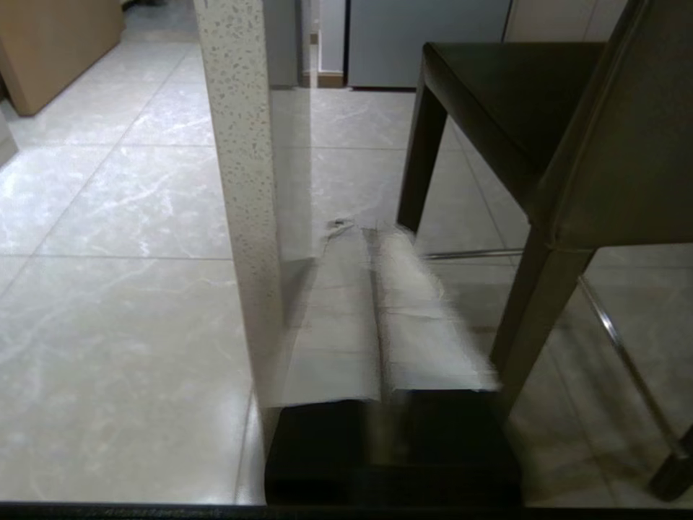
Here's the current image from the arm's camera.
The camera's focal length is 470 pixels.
Operator: What depth does the camera see the point at (76, 447) at?
Robot: 73.6cm
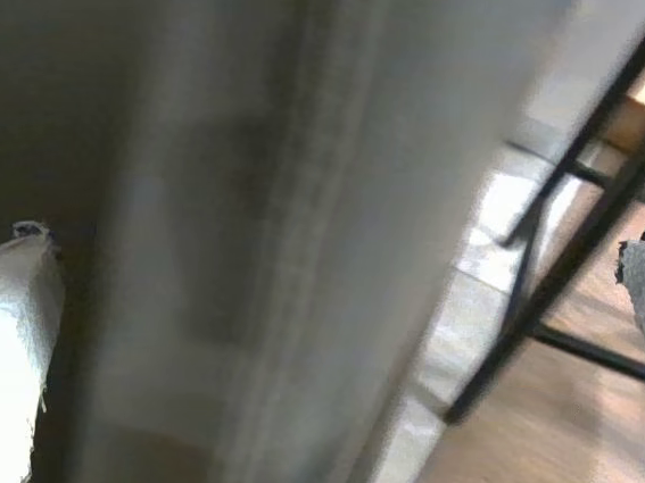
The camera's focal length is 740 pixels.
Operator: What depth does the camera see the point at (580, 325) at?
Robot: 119.9cm
